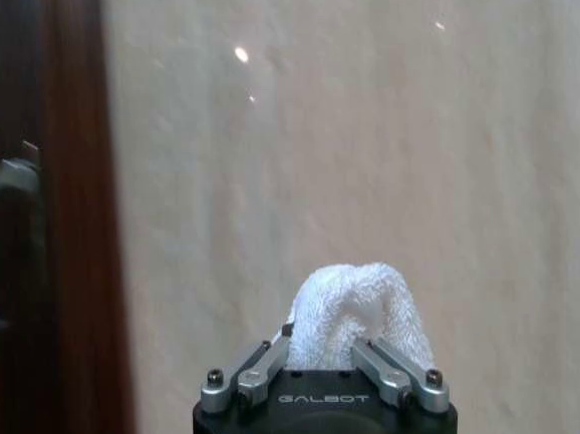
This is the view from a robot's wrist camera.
<question>Estimate the distance between the camera and the spot at column 108, row 76. (Unit: m) Roughly is fine.</question>
<answer>0.31 m</answer>
<question>At what distance from the camera does the spot at column 288, row 343 appear? (Unit: m) Roughly is fine.</question>
<answer>0.17 m</answer>
<question>Work out how far the spot at column 495, row 45 is from the camera's viewpoint. (Unit: m) Roughly is fine.</question>
<answer>0.29 m</answer>
<question>Could you work out the distance between the spot at column 519, row 301 and the spot at column 495, row 45? (Unit: m) Roughly is fine.</question>
<answer>0.17 m</answer>
